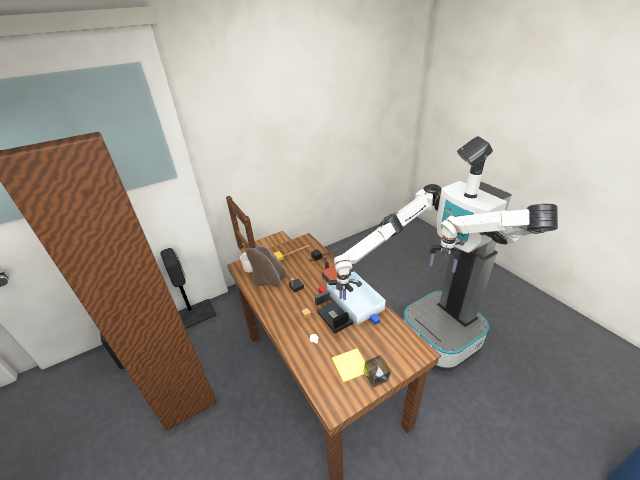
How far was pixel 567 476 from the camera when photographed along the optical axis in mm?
1867

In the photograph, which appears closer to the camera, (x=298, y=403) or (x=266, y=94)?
(x=298, y=403)

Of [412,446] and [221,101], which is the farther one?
[221,101]

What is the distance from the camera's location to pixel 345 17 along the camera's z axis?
2.585 meters

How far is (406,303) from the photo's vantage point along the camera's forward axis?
2957 mm

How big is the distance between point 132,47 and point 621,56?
2886mm

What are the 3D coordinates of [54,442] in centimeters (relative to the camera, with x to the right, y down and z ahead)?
(-169.4, 129.2, 215.3)

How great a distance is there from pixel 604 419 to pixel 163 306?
106.51 inches

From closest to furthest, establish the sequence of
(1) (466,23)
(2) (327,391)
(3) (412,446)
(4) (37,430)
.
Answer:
(2) (327,391) → (3) (412,446) → (4) (37,430) → (1) (466,23)

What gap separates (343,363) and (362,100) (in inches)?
91.81

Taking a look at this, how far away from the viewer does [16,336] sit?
2.363 meters

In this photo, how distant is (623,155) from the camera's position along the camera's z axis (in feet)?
7.146

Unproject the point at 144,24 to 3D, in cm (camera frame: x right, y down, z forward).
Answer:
(-99.6, -122.3, 191.4)

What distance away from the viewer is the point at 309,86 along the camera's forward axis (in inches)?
106.33

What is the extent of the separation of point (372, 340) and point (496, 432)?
3.581ft

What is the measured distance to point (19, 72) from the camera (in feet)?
5.718

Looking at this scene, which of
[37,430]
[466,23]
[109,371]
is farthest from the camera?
[466,23]

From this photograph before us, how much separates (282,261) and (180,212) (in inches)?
35.80

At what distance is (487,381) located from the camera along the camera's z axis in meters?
2.337

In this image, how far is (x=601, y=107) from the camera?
2190mm

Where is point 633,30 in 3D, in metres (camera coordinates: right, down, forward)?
(1.805, -1.206, 1.942)

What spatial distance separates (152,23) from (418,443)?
9.542 ft
